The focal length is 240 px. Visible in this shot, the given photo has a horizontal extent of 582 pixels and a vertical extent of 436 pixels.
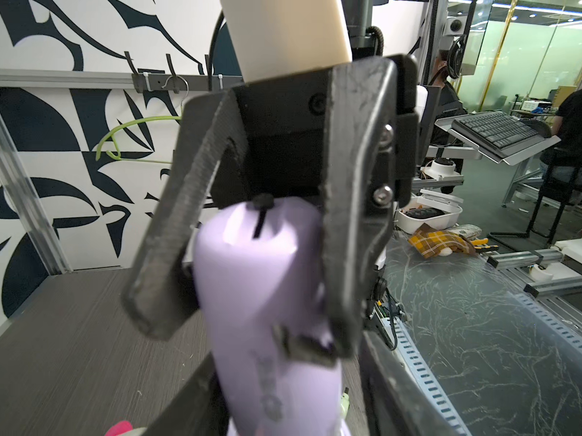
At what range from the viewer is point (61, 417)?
0.402 m

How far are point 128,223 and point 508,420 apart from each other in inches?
36.48

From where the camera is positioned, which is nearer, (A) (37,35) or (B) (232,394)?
(B) (232,394)

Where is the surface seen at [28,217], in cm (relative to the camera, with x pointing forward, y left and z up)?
(62.2, 65.9, 0.1)

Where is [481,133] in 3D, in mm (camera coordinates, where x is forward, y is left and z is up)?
(605, -485, 203)

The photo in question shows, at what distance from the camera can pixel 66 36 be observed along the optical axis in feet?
1.661

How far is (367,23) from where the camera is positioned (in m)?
0.157

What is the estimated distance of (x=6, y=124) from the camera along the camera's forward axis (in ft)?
1.814

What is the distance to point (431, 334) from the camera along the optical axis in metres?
0.538

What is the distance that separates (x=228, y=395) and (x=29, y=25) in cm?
78.2

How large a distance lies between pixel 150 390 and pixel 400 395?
1.695 ft

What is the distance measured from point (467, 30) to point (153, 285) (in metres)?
0.803

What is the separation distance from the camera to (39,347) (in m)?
0.499

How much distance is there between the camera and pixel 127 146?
62.0 cm

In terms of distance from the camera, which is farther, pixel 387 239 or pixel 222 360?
pixel 387 239

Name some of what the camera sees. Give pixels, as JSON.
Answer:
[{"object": "lilac flashlight", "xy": [268, 293]}]

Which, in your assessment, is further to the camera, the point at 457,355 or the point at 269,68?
the point at 457,355

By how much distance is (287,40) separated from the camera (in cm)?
9.4
